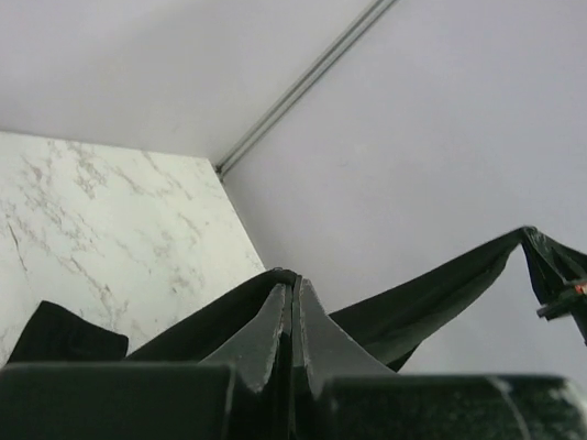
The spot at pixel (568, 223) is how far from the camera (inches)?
Approx. 29.3 inches

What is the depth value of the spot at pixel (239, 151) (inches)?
Approx. 44.8 inches

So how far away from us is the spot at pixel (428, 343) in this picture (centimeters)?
Approx. 88.9 centimeters

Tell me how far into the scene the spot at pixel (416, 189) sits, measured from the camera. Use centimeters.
Approx. 89.0 centimeters

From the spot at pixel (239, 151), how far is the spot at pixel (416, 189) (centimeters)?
Approx. 48.1 centimeters

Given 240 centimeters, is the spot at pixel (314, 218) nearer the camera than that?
Yes

